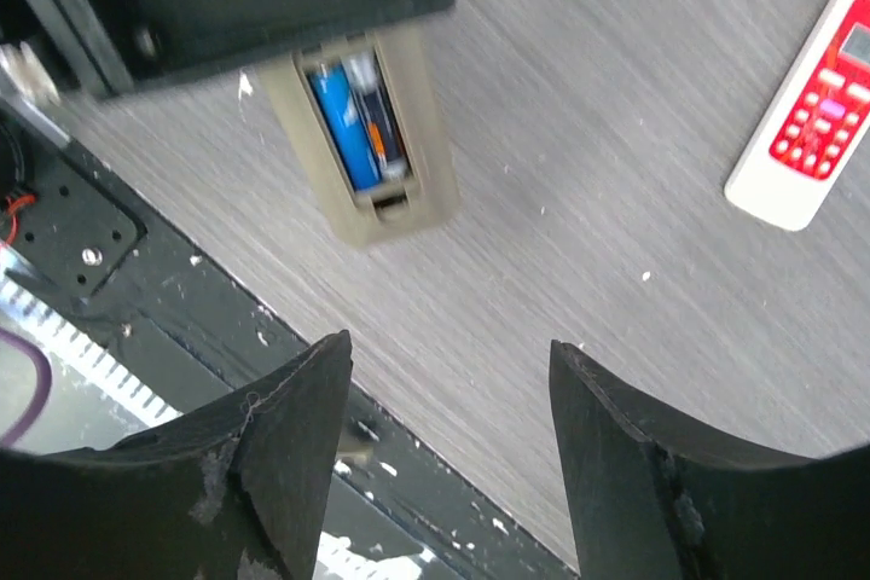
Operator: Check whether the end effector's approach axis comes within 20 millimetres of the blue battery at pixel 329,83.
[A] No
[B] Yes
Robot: A
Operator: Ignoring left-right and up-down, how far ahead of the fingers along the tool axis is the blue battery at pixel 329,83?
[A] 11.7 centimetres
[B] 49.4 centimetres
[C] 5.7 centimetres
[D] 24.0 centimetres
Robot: C
